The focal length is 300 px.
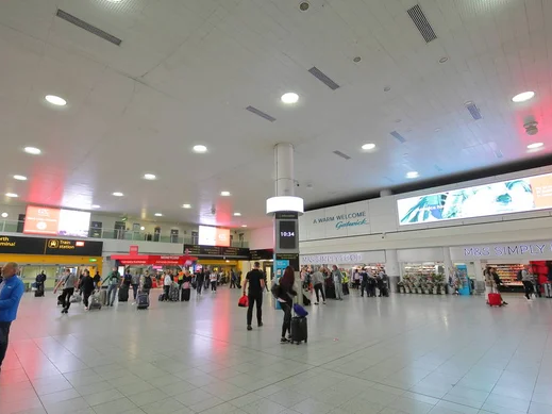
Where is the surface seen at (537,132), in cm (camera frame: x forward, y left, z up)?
(922, -780, 222)

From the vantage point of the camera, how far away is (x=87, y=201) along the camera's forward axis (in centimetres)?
1661

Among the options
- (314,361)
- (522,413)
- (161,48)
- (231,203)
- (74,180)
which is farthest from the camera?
(231,203)

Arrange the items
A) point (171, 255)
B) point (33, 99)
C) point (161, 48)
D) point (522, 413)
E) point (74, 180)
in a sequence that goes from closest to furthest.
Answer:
point (522, 413) < point (161, 48) < point (33, 99) < point (74, 180) < point (171, 255)

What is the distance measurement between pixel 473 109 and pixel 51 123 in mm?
10895

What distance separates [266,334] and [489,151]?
10.1m

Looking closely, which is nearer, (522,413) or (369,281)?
(522,413)

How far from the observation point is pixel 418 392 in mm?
3145

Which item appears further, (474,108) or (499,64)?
(474,108)

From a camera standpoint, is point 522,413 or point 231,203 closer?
point 522,413

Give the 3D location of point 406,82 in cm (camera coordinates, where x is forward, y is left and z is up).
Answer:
(651, -278, 265)

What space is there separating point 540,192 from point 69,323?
1598 centimetres

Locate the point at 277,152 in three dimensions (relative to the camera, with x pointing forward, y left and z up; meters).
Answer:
(9.32, -0.02, 1.68)

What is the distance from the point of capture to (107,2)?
4271mm

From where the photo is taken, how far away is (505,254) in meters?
12.8

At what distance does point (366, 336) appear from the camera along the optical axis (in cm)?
568

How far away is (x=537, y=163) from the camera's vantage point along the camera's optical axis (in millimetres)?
12209

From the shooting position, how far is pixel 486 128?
892 cm

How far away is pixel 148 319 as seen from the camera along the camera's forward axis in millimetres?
7845

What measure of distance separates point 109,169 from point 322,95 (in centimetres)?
889

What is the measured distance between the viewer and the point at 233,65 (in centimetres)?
575

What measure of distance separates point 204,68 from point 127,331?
5.60 m

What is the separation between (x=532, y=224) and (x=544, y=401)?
11682mm
